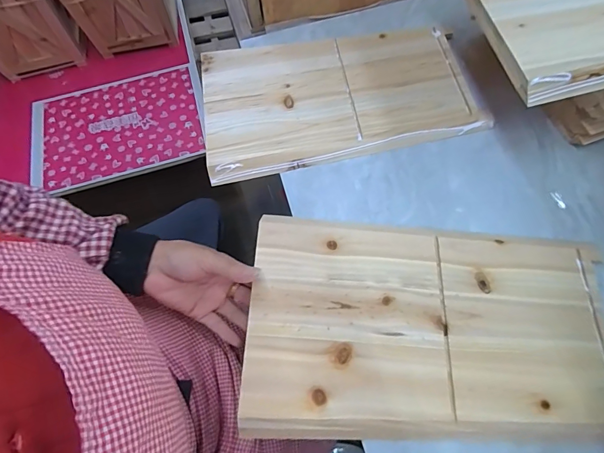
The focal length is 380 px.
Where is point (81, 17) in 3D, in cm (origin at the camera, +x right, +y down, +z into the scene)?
(-52.7, -50.0, 87.3)

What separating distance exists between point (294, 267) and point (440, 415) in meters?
0.198

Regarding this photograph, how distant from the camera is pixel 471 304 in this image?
15.58 inches

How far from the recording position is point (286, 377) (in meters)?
0.373

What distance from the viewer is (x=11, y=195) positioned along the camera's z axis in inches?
13.86

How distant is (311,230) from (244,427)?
0.702 feet

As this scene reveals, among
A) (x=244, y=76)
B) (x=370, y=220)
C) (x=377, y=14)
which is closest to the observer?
(x=370, y=220)

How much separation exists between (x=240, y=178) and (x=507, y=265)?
12.85 inches

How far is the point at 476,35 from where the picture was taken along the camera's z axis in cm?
57.0

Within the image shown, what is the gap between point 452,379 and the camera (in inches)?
14.45

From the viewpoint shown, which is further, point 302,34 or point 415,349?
point 302,34

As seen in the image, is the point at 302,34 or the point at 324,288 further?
the point at 302,34

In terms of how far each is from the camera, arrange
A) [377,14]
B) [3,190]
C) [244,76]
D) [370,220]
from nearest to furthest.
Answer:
1. [3,190]
2. [370,220]
3. [244,76]
4. [377,14]

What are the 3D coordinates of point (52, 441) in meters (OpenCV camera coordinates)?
(-0.129, 0.111, 0.194)

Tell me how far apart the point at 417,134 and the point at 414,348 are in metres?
0.271

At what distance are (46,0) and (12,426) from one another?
0.976 meters

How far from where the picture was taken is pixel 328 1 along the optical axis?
1.933ft

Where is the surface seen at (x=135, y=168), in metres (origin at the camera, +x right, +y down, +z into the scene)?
(-0.376, -0.130, 0.834)

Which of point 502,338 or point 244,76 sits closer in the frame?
point 502,338

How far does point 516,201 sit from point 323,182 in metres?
0.235

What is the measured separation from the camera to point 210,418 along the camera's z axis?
1.377 ft

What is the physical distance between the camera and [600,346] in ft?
1.224

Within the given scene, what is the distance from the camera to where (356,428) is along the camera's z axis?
35.8cm
